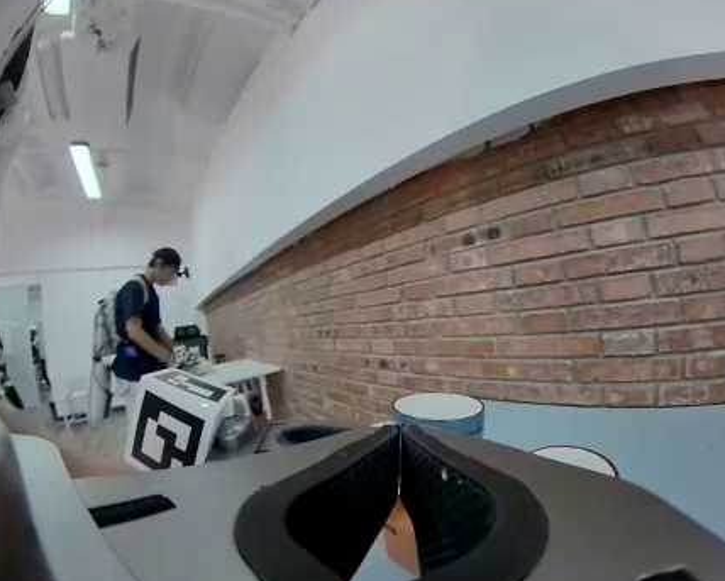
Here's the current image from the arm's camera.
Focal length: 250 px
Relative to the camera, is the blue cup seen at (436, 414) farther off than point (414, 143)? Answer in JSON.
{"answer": false}
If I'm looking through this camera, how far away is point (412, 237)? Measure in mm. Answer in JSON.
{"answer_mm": 769}
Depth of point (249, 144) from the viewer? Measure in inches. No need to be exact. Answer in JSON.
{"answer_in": 61}
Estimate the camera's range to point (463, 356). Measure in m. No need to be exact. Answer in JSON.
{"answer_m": 0.65}
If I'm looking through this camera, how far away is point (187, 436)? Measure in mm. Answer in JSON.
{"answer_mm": 132}
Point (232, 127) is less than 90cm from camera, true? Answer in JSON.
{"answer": false}
